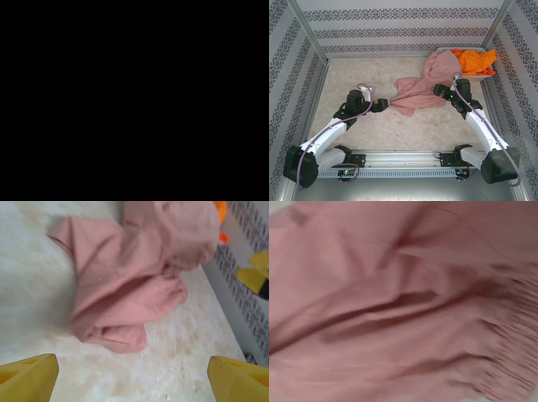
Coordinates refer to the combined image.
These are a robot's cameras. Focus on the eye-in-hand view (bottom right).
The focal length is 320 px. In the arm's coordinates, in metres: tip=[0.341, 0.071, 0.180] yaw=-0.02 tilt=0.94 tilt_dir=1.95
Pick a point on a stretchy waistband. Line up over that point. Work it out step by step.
Stretchy waistband: pixel (524, 333)
Where the gripper would land: (487, 387)
Gap right in the image: about 0.027 m
Gap up in the image: about 0.033 m
Image right, in the arm's axes = (cos(yaw), sin(yaw)) = (cos(-0.02), sin(-0.02)) = (1.000, -0.020)
Image up, in the arm's axes = (-sin(yaw), cos(yaw)) = (0.020, 1.000)
Move = gap right * image right + gap up * image up = 0.027 * (1.000, -0.020) + 0.033 * (0.020, 1.000) = (0.028, 0.032) m
Target = tip + move = (0.341, 0.071) + (0.028, 0.032) = (0.369, 0.103) m
Distance to move = sqrt(0.028^2 + 0.032^2) = 0.043 m
Lined up already (within 0.02 m)? 0.043 >= 0.02, so no
